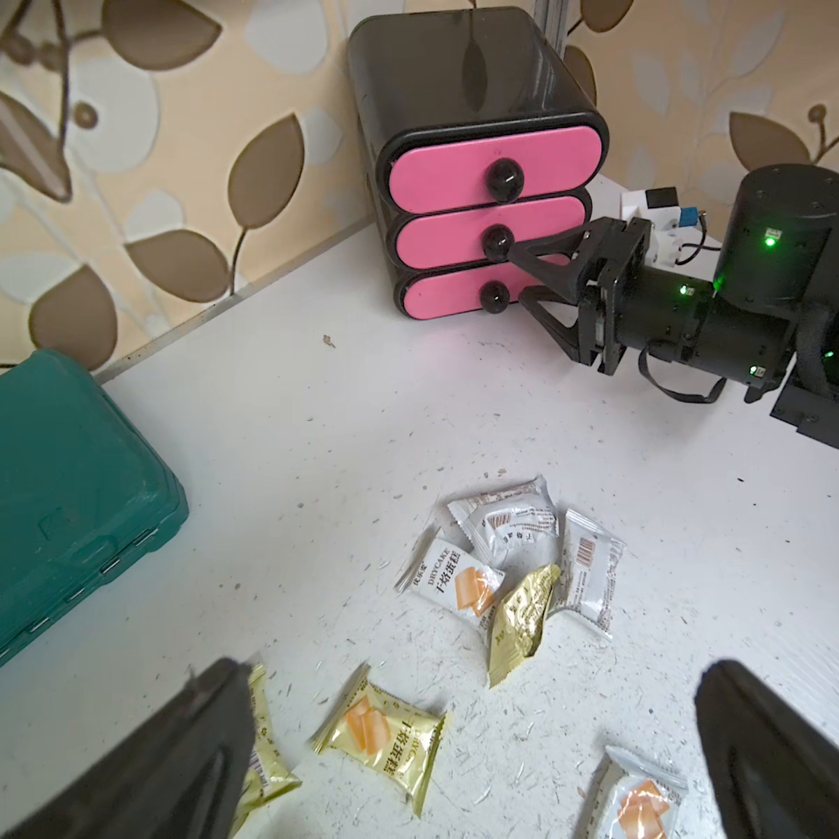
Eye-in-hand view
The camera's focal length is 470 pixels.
Does a push to the right in the image carry the yellow packet located at (380, 729) away from or toward the white packet located at (590, 554)? Answer: toward
Suppose a light puff of air blows the yellow packet located at (380, 729) slightly toward the camera's right. Do the yellow packet located at (380, 729) and the white packet located at (590, 554) end up closer together or further apart? Answer: closer together
